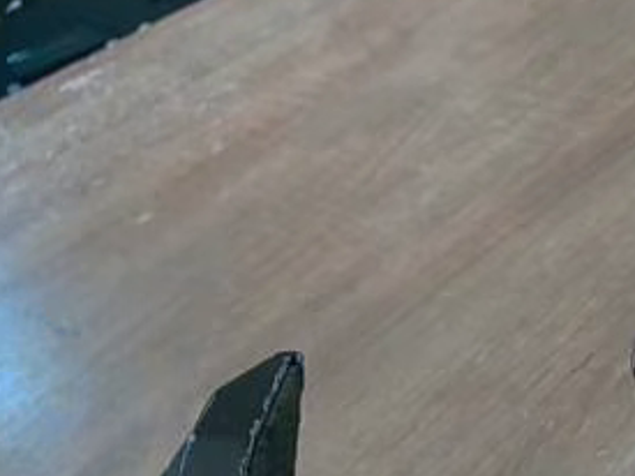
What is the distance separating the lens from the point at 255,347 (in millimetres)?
335

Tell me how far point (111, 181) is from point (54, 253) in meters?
0.065

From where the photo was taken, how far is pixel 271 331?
34.1cm

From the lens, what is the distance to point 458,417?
275 mm

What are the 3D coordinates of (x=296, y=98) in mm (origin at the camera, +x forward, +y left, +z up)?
(524, 11, 78)

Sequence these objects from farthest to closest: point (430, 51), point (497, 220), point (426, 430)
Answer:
point (430, 51) → point (497, 220) → point (426, 430)

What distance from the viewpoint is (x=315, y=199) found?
1.370 feet

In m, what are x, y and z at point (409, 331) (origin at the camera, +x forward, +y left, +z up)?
(0.317, -0.032, -0.031)

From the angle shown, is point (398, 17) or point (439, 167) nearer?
point (439, 167)

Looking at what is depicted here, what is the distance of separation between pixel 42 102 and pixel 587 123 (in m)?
0.371

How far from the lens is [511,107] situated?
440 millimetres

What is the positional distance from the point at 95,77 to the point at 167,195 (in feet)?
0.697

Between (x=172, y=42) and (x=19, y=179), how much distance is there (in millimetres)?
177

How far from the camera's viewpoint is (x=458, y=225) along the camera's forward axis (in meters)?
0.365

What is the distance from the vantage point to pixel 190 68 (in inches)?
24.02

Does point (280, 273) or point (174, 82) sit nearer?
point (280, 273)

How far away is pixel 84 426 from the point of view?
32.4 cm

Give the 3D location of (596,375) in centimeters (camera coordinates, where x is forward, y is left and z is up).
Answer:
(27.2, -8.3, -4.0)

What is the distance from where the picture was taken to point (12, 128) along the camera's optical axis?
0.601 m

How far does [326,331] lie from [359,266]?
39 mm

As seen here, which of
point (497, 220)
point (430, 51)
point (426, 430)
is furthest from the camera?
point (430, 51)

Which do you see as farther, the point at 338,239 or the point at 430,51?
the point at 430,51

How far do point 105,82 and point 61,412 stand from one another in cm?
34.2
